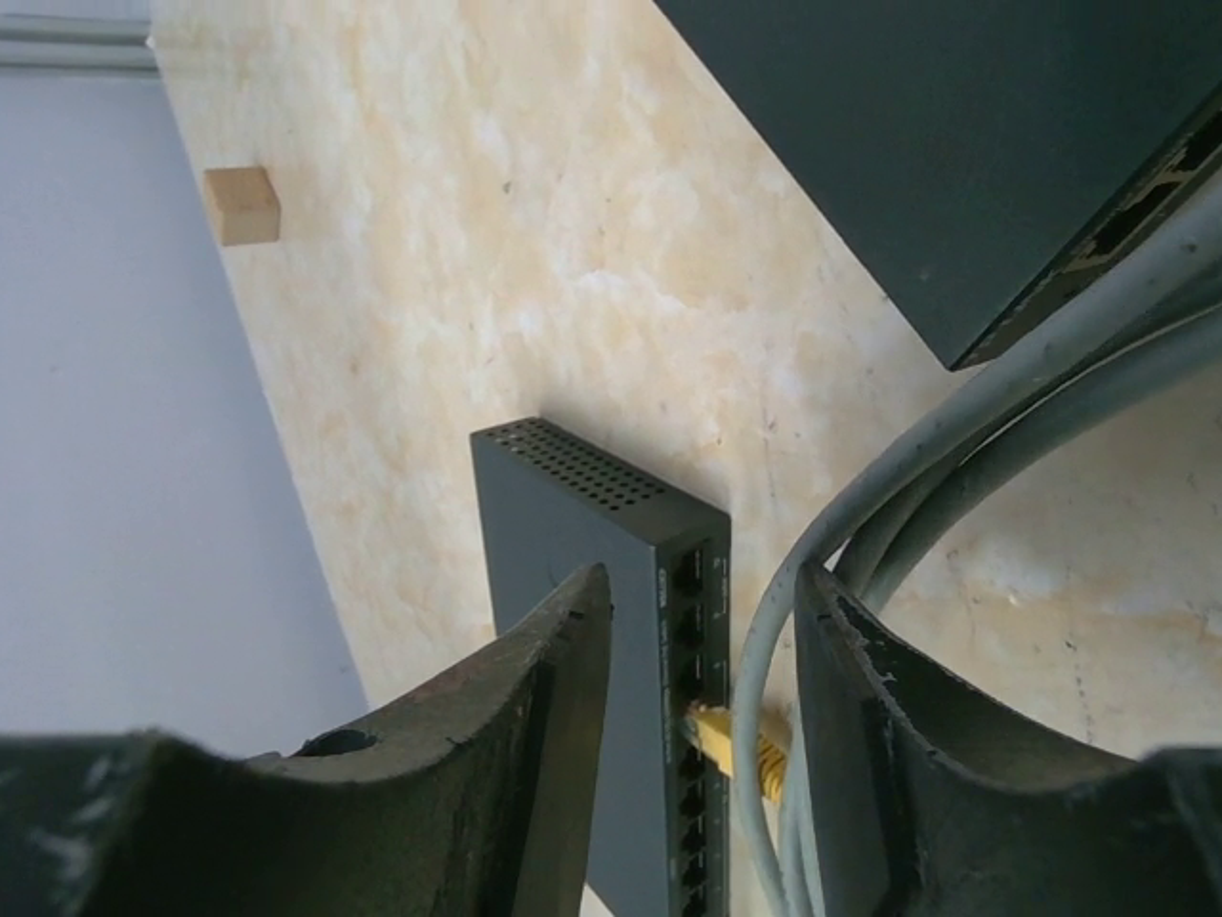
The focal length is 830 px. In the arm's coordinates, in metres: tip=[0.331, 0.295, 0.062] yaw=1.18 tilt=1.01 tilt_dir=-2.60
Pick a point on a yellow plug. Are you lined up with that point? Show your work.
Yellow plug: at (705, 717)
Going straight down, the gripper lands at: (870, 518)
Offset right in the image ≈ -0.042 m
Offset up in the image ≈ -0.069 m
Image right, in the arm's axes = (cos(yaw), sin(yaw)) = (cos(1.18), sin(1.18)) = (0.381, 0.925)
Image up, in the arm's axes = (-sin(yaw), cos(yaw)) = (-0.925, 0.381)
Move = offset right · image right + offset up · image up = -0.042 · (0.381, 0.925) + (-0.069) · (-0.925, 0.381) = (0.048, -0.065) m
Target = tip + move = (0.331, 0.295) + (0.048, -0.065) = (0.379, 0.230) m
Length of the move = √(0.048² + (-0.065)²) = 0.081 m
Lined up (within 0.02 m)? 0.081 ≥ 0.02, so no
